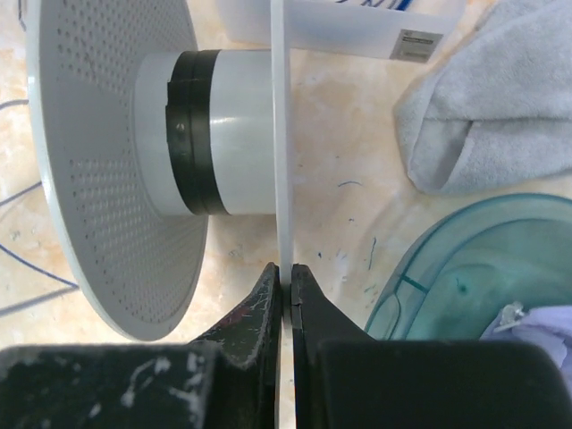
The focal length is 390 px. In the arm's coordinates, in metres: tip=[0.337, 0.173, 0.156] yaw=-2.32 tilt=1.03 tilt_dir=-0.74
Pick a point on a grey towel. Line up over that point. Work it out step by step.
Grey towel: pixel (550, 102)
Going straight down, the gripper lands at: (295, 276)
Error right in the image ≈ 0.170 m
Error up in the image ≈ 0.115 m
Image right, in the arm's axes = (cos(yaw), sin(yaw)) = (cos(-2.32), sin(-2.32)) = (-0.681, -0.732)
Image up, in the arm's axes = (-sin(yaw), cos(yaw)) = (0.732, -0.681)
Move = error right × image right + error up × image up = 0.170 × (-0.681, -0.732) + 0.115 × (0.732, -0.681) = (-0.032, -0.203) m
New position = tip + move = (0.337, 0.173) + (-0.032, -0.203) = (0.305, -0.030) m
Distance to move = √((-0.032)² + (-0.203)²) = 0.206 m
Lined up already (within 0.02 m)? 0.206 ≥ 0.02, so no
